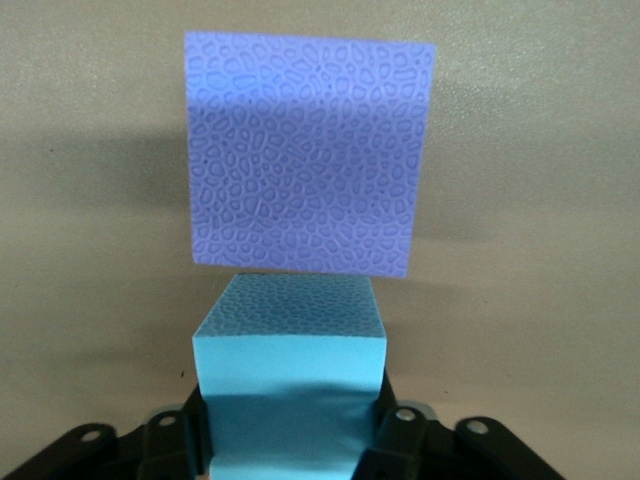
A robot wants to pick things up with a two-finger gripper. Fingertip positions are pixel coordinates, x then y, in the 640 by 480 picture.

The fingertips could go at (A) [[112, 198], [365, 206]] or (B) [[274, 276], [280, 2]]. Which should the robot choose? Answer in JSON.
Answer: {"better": "B", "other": "finger_hits_object"}

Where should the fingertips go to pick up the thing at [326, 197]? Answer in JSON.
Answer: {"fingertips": [[186, 151], [437, 160]]}

